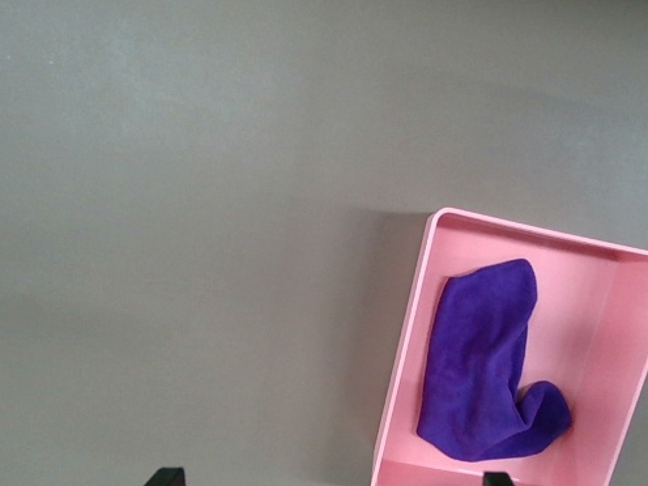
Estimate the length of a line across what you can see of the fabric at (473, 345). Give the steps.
Real size ≈ 22.3 cm
Edges: (456, 277), (502, 457)
Apparent size = √((502 - 456)² + (457 - 277)²) = 186 px
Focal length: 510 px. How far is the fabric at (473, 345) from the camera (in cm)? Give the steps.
Distance from the camera = focal length × real size / apparent size = 510 × 22.3 / 186 = 61.1 cm
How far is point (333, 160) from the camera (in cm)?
53.6
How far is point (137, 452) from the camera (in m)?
0.608
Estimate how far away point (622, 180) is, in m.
0.547
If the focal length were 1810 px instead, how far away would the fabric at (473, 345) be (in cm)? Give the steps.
Distance from the camera = focal length × real size / apparent size = 1810 × 22.3 / 186 = 217.0 cm
